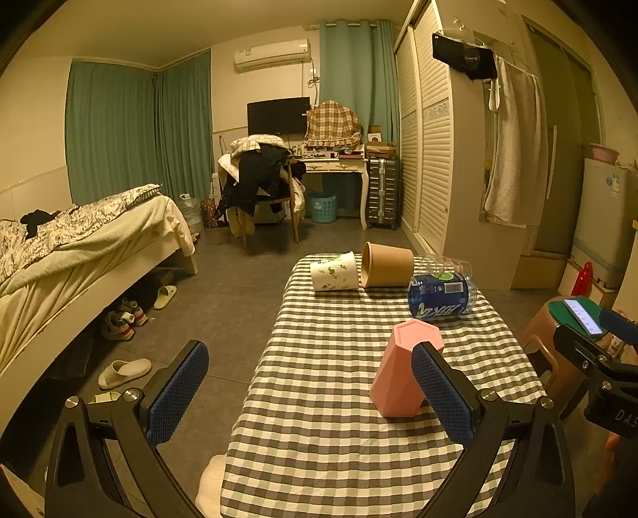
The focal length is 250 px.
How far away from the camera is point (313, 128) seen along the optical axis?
2288 mm

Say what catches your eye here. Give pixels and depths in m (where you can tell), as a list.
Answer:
- brown paper cup (389, 265): 0.426 m
- white leaf-print paper cup (334, 271): 0.431 m
- pink faceted cup (405, 369): 0.198 m
- bed (80, 247)
- checked table (319, 399): 0.253 m

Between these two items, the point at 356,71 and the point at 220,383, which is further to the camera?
the point at 356,71

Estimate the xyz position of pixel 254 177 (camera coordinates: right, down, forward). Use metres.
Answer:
(-0.381, -0.643, 1.548)

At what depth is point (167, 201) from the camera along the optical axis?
4.231 ft

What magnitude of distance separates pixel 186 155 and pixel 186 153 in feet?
0.100

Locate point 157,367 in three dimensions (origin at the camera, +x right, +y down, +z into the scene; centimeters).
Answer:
(-68.3, 42.3, 88.2)

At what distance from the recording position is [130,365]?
838 millimetres

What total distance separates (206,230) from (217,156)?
3.353 feet

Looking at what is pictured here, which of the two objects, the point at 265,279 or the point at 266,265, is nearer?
the point at 265,279

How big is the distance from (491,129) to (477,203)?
0.442m

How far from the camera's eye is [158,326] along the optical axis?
1.132 meters

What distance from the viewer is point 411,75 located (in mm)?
1515

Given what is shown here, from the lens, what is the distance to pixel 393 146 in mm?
2136

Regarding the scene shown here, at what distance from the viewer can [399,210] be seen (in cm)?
253.4

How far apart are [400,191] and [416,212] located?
0.671 m

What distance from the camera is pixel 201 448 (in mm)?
584

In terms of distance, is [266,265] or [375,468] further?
[266,265]
